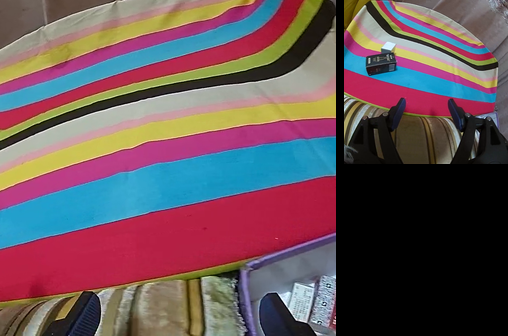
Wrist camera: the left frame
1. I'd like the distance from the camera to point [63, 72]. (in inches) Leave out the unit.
21.7
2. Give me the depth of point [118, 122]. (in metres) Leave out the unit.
0.369
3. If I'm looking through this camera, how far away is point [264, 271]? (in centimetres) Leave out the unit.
18.7
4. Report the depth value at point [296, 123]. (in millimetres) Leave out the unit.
303
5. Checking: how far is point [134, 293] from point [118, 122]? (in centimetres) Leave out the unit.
26.4
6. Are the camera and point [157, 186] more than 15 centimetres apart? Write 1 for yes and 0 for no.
1
